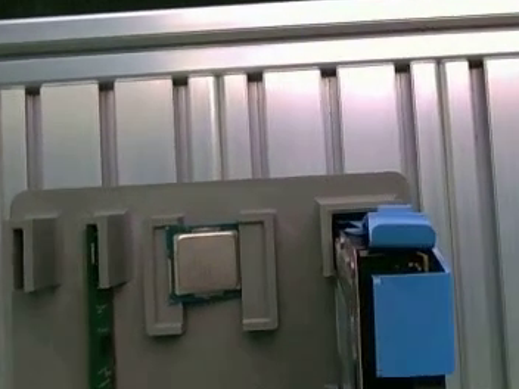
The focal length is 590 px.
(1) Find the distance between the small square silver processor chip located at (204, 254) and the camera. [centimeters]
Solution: roughly 28.4 cm
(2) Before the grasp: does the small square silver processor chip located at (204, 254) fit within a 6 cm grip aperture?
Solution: yes
